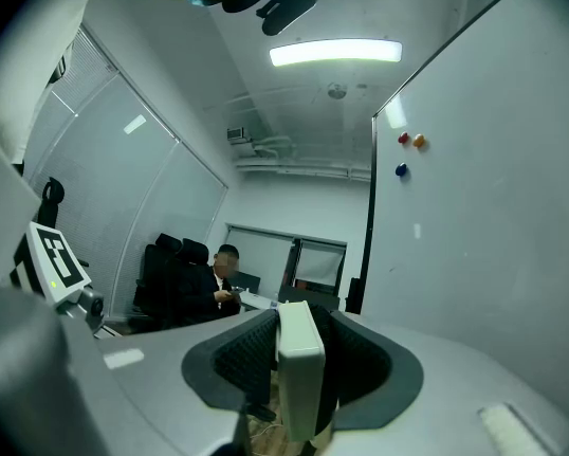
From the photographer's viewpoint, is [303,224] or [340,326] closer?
[340,326]

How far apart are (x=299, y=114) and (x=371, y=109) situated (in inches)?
41.24

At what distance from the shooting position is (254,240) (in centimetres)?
269.8

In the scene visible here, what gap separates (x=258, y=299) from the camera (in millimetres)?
1905

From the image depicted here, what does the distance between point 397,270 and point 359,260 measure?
1999 mm

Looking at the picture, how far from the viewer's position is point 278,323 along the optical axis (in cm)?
9.4

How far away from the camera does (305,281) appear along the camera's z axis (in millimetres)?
2361

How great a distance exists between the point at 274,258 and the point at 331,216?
1104 mm

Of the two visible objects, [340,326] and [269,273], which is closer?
[340,326]

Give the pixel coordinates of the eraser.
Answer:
[300, 386]

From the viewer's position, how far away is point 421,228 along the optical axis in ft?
0.655

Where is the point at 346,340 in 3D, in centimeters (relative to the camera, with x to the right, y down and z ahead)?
(3.2, 6.1, 7.0)

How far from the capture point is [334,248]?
2.360 m

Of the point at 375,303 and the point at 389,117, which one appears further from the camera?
the point at 389,117

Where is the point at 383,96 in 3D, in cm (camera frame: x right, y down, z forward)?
(113.4, -162.0, 140.4)

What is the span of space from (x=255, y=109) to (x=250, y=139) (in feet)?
1.705

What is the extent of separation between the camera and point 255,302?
1.757 metres

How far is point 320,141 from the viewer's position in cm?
244.7
